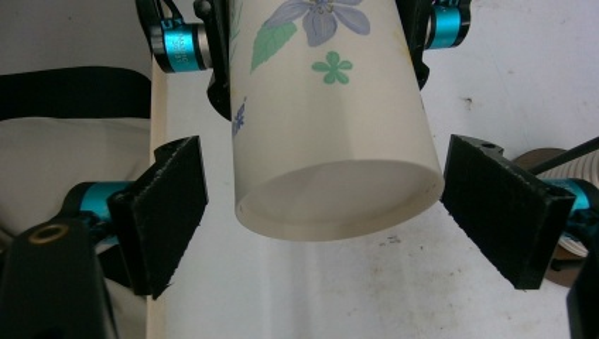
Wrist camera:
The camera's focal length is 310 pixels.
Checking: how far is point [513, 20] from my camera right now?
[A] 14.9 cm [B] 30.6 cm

B

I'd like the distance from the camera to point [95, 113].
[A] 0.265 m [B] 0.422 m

B

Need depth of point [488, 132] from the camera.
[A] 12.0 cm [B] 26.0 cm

B

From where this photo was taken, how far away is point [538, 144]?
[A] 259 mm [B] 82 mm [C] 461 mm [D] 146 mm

A

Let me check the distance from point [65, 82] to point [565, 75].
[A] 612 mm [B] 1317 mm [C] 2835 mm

A

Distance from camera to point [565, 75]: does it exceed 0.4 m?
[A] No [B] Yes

A

